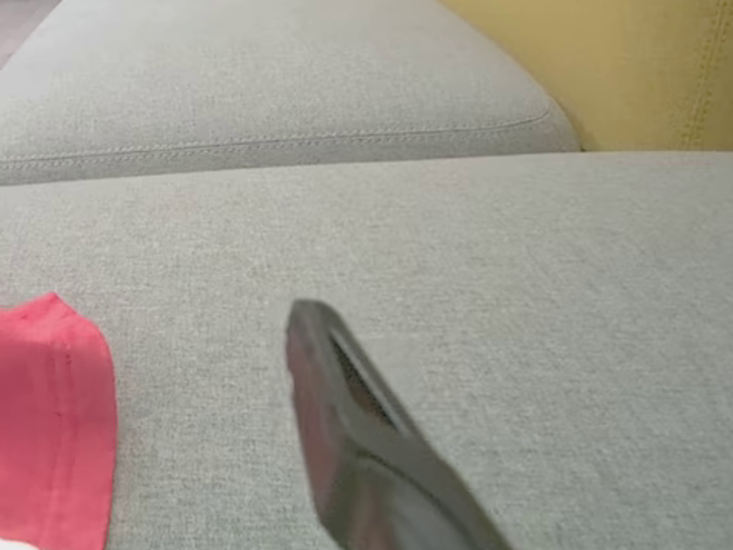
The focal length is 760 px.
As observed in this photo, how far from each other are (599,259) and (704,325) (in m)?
0.053

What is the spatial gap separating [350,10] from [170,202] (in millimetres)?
537

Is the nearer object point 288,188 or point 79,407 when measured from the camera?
point 79,407

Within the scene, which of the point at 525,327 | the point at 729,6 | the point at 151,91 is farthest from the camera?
the point at 151,91

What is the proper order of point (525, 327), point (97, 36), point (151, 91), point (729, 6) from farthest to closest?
point (97, 36)
point (151, 91)
point (729, 6)
point (525, 327)

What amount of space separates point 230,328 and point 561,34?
56.4 cm

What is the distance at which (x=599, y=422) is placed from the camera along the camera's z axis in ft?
0.886

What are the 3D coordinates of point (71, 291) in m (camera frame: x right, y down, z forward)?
(-0.122, 0.007, 0.306)

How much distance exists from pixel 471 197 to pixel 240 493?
0.778 feet

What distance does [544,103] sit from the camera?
0.693 metres

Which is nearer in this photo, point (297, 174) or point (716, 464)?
point (716, 464)

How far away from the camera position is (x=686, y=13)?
0.607 m

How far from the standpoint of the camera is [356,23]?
2.641 feet

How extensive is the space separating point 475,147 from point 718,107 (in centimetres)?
15.8

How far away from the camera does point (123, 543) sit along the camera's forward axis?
0.674ft

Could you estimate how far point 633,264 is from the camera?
1.194 ft

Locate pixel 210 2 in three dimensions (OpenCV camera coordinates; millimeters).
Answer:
(-184, -333, 912)

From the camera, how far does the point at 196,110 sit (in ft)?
2.052

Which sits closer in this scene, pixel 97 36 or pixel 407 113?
pixel 407 113

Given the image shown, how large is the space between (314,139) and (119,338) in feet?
1.216

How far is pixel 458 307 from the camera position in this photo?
319 millimetres

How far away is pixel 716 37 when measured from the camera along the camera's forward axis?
0.600 meters

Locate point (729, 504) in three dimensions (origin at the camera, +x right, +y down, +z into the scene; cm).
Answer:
(9.6, 6.3, 24.7)
